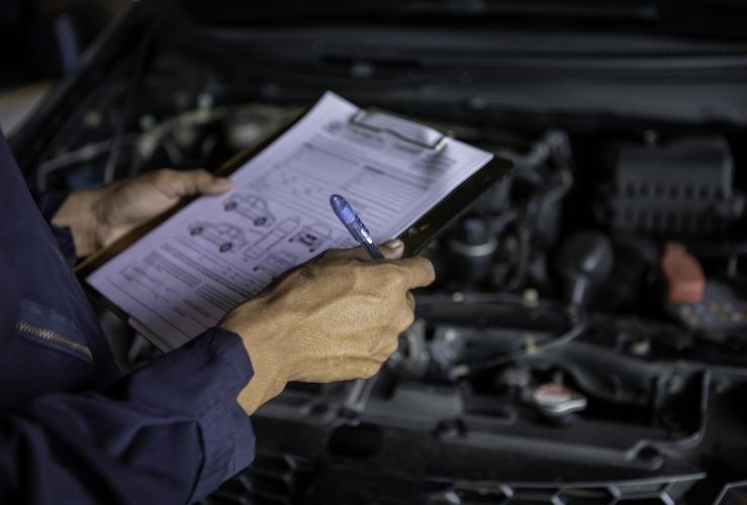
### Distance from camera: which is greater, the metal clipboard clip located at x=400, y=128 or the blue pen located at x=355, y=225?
metal clipboard clip

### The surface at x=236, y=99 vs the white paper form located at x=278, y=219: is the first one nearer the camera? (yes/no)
No.

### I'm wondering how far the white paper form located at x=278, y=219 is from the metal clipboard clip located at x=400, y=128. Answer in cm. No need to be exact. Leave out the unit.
12

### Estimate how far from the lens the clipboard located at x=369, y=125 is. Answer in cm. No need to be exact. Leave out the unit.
88

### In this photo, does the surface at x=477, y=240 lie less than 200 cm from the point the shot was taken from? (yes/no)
Yes.

